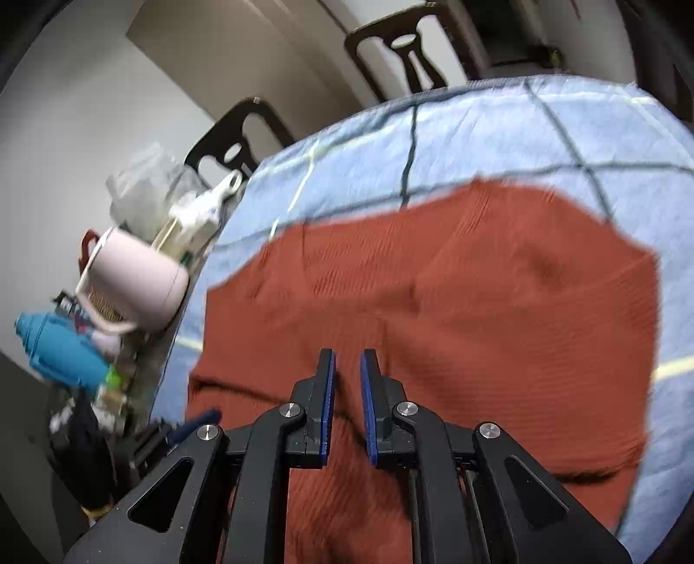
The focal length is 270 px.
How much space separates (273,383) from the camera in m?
0.184

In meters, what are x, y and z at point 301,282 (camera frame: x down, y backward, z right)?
(-0.009, -0.231, -0.038)

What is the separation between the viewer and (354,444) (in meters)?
0.134

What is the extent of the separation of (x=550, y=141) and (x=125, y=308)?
65.8cm

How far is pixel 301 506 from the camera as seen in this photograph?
0.118 m

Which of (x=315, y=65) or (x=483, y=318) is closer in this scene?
(x=483, y=318)

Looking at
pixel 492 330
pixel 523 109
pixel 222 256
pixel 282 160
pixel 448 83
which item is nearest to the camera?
pixel 492 330

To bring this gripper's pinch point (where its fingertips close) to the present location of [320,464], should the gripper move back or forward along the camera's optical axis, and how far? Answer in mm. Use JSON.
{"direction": "back", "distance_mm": 62}

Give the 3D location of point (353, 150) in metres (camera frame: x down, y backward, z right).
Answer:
(-0.188, -0.320, 0.011)

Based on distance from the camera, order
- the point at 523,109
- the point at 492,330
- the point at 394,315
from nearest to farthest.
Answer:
the point at 492,330 < the point at 394,315 < the point at 523,109

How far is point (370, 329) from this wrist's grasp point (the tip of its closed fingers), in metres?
0.037

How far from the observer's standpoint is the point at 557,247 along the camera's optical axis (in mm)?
116

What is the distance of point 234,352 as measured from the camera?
0.232 m

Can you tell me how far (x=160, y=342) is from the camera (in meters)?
0.416

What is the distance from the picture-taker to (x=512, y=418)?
0.308 ft

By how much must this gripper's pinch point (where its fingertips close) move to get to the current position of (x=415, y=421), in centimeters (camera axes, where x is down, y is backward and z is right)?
(0.4, 5.6, 2.1)

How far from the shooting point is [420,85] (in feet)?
2.303

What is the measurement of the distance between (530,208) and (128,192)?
0.939 meters

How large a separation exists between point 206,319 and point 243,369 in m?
0.101

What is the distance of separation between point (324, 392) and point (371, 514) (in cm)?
8.0

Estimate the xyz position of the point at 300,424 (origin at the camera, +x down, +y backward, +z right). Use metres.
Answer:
(0.042, -0.076, -0.014)

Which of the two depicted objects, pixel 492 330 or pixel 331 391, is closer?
pixel 331 391

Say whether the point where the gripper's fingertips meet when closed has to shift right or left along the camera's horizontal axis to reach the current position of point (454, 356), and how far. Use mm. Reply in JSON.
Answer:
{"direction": "right", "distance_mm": 54}

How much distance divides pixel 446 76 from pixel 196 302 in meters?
1.033

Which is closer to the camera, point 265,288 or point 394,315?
point 394,315

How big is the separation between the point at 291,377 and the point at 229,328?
0.369 ft

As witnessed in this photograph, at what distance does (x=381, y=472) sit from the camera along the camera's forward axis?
0.115 meters
